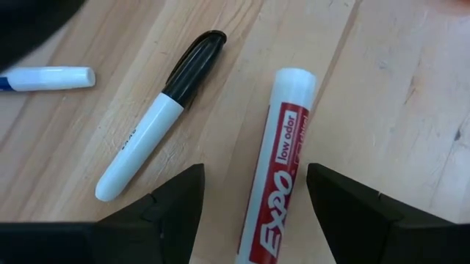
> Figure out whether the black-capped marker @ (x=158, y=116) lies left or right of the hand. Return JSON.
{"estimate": "left"}
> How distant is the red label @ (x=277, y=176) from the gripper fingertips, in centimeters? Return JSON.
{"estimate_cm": 2.1}
